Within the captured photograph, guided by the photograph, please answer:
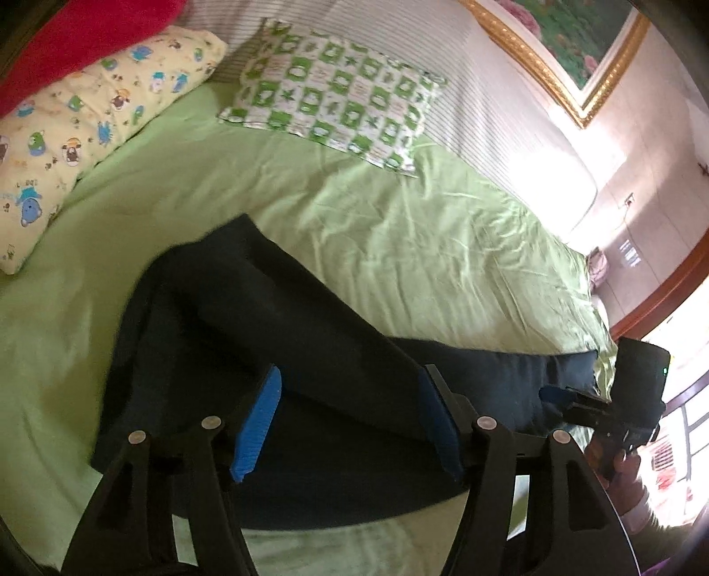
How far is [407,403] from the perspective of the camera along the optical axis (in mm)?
187

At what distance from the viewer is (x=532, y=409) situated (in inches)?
10.71

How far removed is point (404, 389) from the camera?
0.189 metres

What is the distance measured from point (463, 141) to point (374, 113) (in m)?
0.266

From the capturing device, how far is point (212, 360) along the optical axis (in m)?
0.158

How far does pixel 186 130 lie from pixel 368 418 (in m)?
0.421

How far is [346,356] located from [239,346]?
0.072m

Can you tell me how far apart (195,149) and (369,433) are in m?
0.371

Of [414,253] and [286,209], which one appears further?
[414,253]

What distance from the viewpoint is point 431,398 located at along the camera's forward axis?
94mm

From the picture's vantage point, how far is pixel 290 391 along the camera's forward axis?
0.552 feet

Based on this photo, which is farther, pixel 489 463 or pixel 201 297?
pixel 201 297

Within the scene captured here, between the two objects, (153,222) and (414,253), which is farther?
(414,253)

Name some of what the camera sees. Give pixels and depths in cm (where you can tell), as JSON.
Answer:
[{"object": "green-and-white checked pillow", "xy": [336, 92], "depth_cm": 34.2}, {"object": "yellow cartoon-print pillow", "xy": [84, 132]}, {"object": "long dark navy fabric pants", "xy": [336, 367], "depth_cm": 17.8}]

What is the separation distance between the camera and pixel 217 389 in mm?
150

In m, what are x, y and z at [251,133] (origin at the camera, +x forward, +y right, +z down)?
(0.340, -0.147, -0.248)

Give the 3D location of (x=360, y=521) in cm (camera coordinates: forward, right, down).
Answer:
(14.0, 0.8, 15.5)

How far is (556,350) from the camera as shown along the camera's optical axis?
0.383 m
